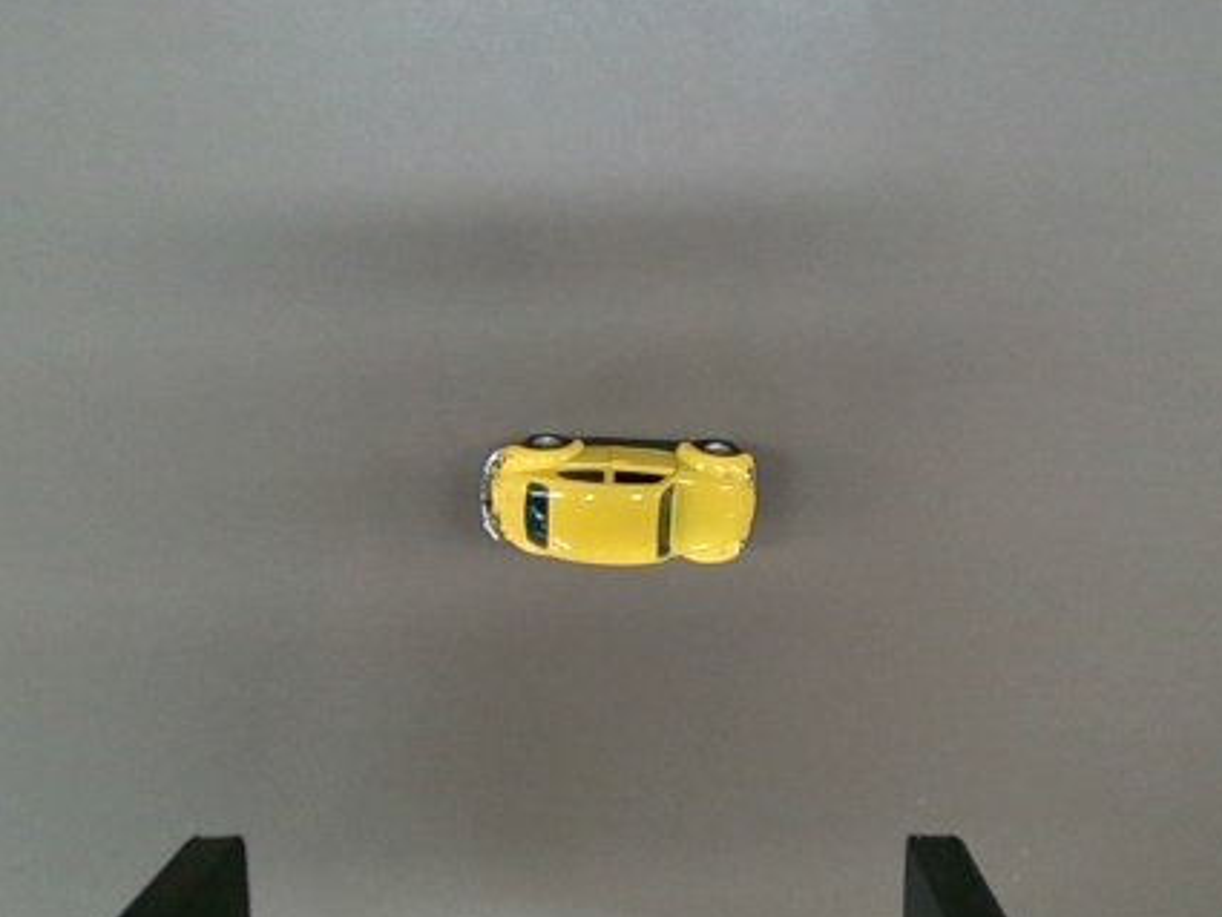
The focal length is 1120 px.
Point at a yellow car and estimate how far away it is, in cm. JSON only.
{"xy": [567, 498], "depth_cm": 42.1}
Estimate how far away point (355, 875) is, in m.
0.517
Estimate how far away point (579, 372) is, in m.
0.443
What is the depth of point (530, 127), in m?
0.411
